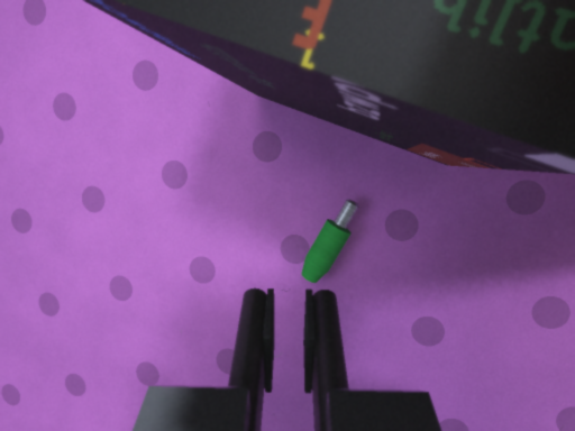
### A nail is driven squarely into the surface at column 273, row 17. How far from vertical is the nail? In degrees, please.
Approx. 0 degrees.

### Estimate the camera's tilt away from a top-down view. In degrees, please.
Approx. 15 degrees.

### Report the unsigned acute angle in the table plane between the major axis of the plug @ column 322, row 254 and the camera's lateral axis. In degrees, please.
Approx. 62 degrees.

